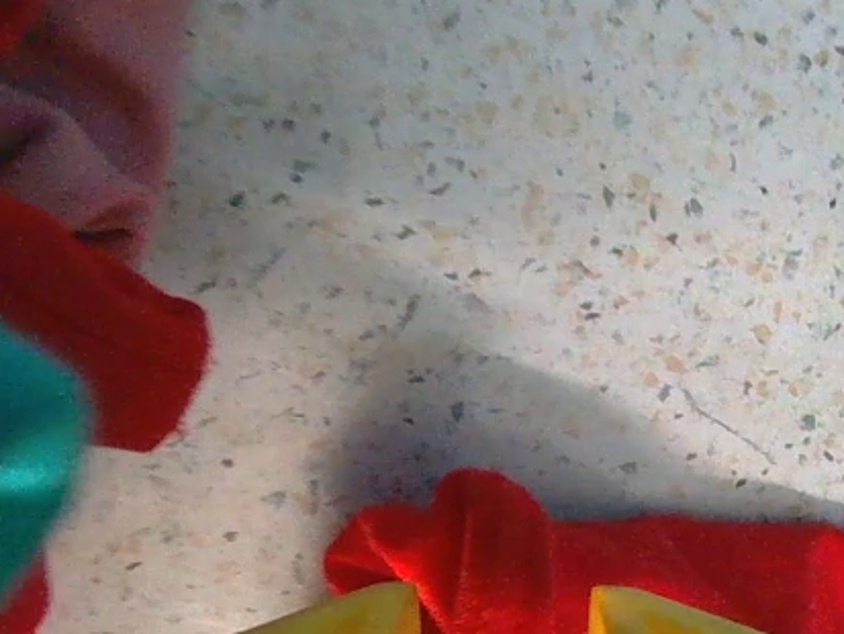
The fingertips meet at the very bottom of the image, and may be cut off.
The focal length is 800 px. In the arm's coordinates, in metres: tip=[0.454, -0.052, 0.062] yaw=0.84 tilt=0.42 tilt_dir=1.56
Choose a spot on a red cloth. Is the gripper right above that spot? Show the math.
Red cloth: at (489, 542)
Spot straight below the gripper: (448, 534)
Offset right in the image: about 0.006 m
Offset up in the image: about -0.002 m
Image right, in the arm's axes = (cos(yaw), sin(yaw)) = (cos(0.84), sin(0.84)) = (0.667, 0.745)
Image up, in the arm's axes = (-sin(yaw), cos(yaw)) = (-0.745, 0.667)
Move = offset right * image right + offset up * image up = 0.006 * (0.667, 0.745) + (-0.002) * (-0.745, 0.667) = (0.005, 0.003) m
Target = tip + move = (0.454, -0.052) + (0.005, 0.003) = (0.459, -0.049) m
Length of the move = sqrt(0.005^2 + 0.003^2) = 0.006 m
Lined up (within 0.02 m)? 0.006 < 0.02, so yes
